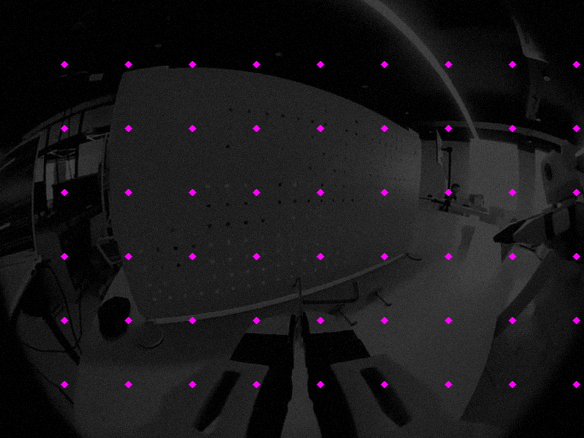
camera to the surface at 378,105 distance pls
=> 325.5 centimetres
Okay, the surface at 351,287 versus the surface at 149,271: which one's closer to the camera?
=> the surface at 149,271
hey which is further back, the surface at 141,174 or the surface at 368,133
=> the surface at 368,133
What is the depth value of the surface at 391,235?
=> 46.7 centimetres
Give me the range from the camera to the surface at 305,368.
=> 19.1 centimetres
